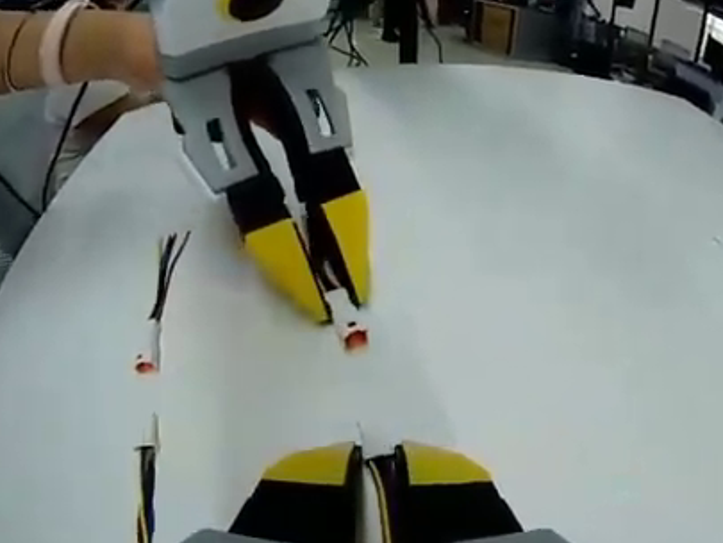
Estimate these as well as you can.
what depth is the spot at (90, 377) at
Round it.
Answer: about 14 cm
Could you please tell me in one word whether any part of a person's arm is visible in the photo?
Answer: Yes
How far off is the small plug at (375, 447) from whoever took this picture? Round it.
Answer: about 12 cm
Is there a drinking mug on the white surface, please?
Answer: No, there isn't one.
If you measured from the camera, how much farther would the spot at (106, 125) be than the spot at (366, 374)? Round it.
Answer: about 37 cm
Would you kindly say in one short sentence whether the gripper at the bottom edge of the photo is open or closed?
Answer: It is nearly closed, with its tips pinched around a connector and its wires.
